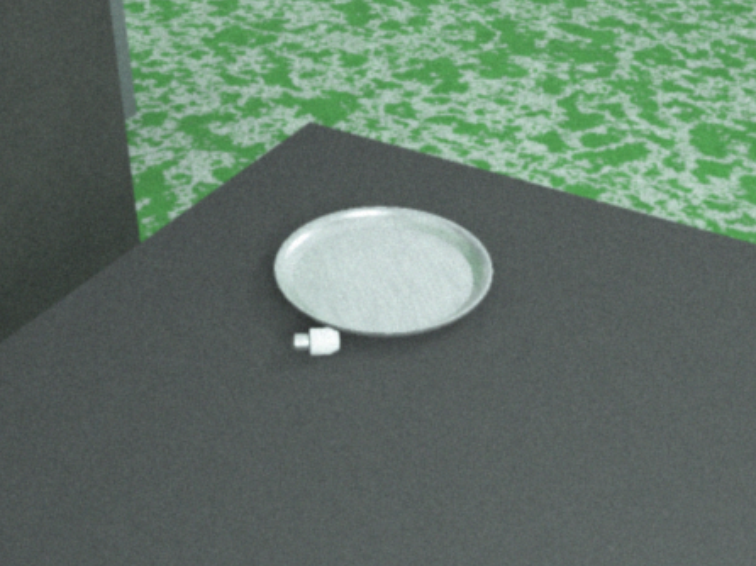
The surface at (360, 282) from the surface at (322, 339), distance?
3.9 in
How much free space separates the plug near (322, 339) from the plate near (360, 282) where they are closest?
0.2 in
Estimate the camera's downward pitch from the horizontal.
36°
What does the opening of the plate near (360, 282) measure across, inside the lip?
7.2 in
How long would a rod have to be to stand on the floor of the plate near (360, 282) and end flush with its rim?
0.5 in
